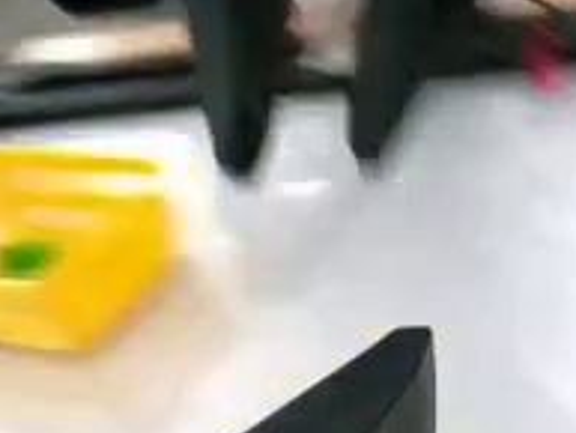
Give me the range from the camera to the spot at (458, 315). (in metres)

Approx. 0.468 metres.

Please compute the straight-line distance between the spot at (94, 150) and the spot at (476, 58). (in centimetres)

Approx. 27.6 centimetres.

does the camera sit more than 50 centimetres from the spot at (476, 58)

Yes.

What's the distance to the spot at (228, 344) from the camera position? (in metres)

Approx. 0.504 metres.

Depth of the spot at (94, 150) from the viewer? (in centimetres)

Approx. 73.2 centimetres.

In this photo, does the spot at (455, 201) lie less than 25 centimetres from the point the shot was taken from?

No.

